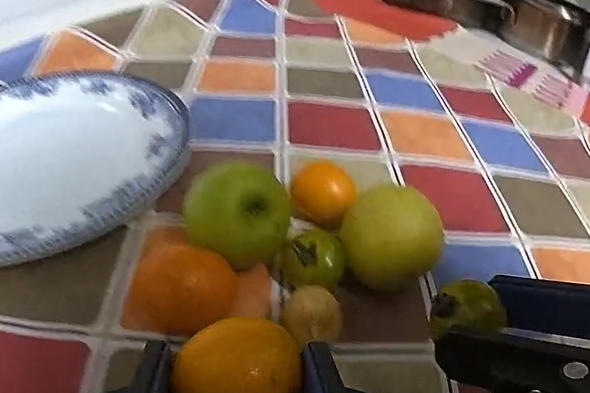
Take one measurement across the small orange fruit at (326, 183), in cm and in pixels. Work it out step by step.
True size: about 3.3 cm
Edges: (306, 216), (338, 165)
Size in pixels = sqrt((338 - 306)^2 + (216 - 165)^2) = 60 px
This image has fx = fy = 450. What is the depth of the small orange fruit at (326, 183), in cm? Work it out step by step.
Depth = focal length * true size / size in pixels = 450 * 3.3 / 60 = 24.8 cm
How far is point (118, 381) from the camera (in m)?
0.176
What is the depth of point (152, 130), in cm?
29.6
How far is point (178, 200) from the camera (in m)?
0.259
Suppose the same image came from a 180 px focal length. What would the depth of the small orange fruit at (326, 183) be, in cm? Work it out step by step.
Depth = focal length * true size / size in pixels = 180 * 3.3 / 60 = 9.9 cm
